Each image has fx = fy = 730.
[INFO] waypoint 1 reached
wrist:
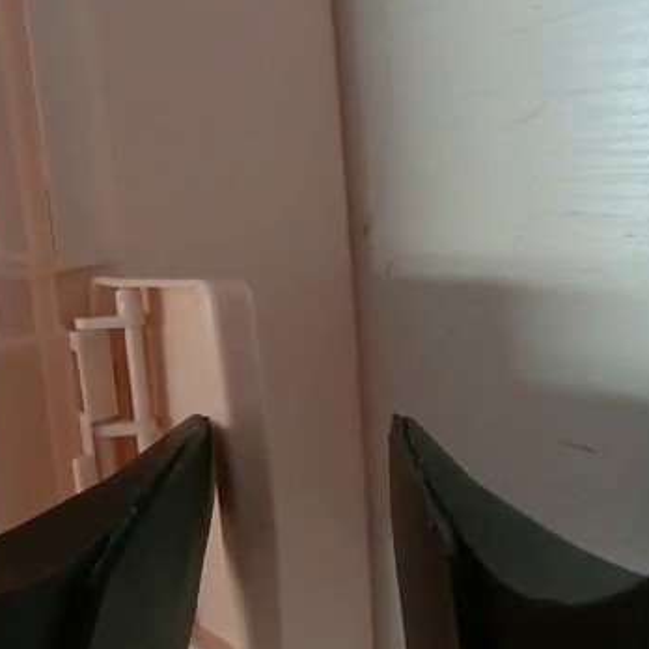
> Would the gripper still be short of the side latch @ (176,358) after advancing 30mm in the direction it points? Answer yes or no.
No
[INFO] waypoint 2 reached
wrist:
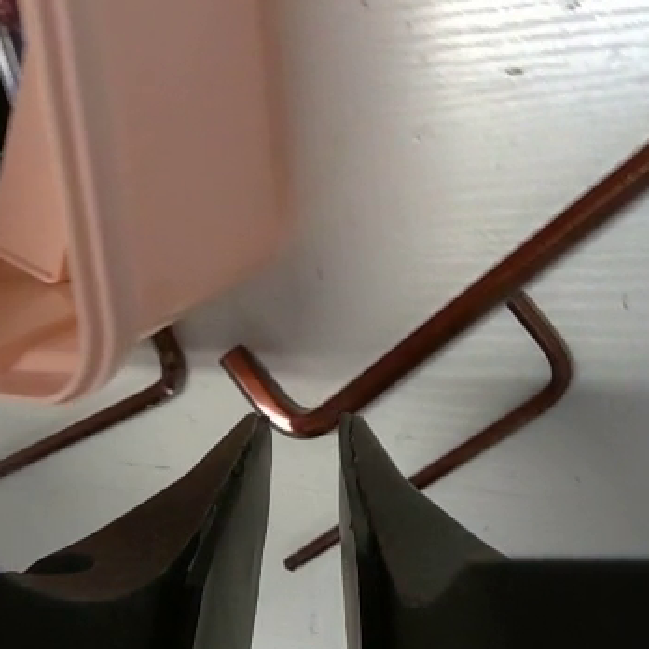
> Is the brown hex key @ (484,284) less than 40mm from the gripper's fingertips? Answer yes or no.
No
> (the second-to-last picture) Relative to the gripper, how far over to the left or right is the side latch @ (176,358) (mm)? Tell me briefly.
Probably 27mm left.
